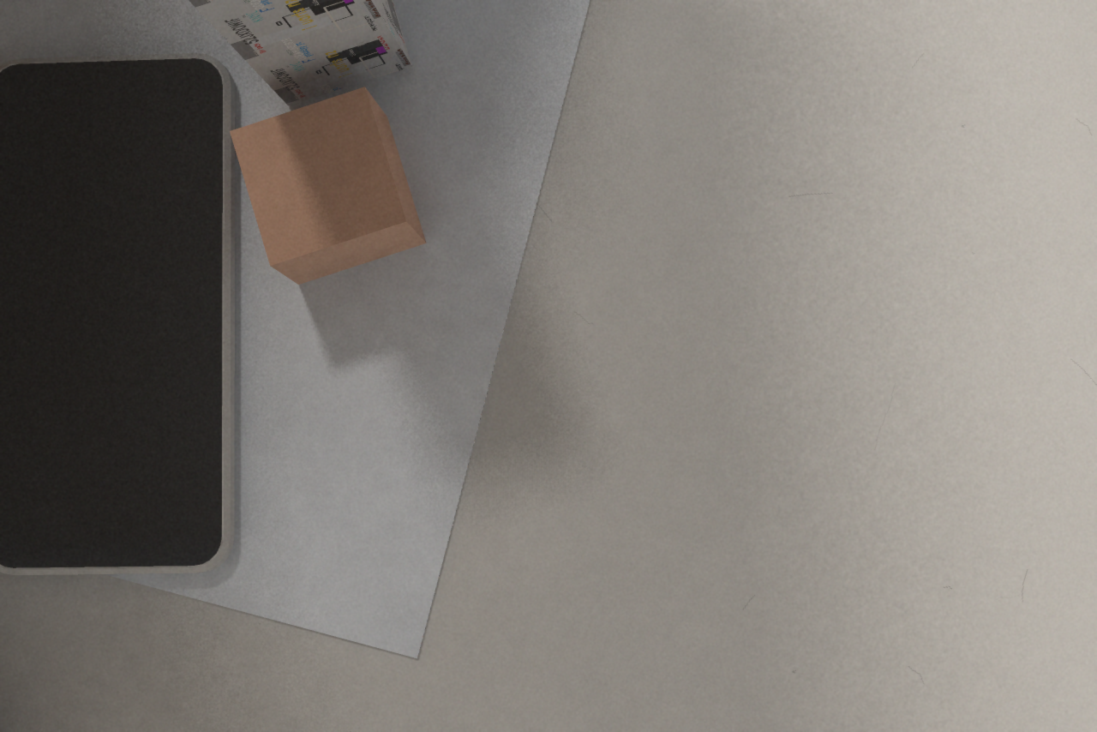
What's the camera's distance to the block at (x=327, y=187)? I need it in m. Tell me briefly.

Somewhere near 0.563 m.

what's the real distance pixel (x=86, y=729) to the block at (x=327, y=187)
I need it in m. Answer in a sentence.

I'd say 0.169 m.

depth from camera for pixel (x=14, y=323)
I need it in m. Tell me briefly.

0.597 m, roughly.

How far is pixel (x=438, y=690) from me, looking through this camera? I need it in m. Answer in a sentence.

It's 0.587 m away.

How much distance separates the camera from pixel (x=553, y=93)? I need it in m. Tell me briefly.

Somewhere near 0.599 m.

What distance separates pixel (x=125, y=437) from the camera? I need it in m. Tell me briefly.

Looks like 0.591 m.

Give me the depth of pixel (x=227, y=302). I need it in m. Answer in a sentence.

It's roughly 0.594 m from the lens.

